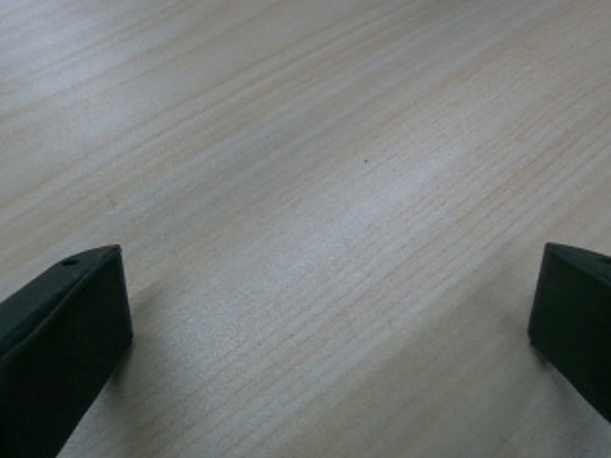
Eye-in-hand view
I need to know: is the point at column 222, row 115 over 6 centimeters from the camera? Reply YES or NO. YES.
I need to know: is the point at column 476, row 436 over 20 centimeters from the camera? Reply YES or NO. NO.
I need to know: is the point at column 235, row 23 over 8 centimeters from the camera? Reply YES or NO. YES.
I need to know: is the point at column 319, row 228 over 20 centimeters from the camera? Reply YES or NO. NO.
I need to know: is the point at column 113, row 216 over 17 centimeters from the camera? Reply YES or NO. NO.
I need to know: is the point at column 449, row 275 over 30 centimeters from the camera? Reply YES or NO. NO.
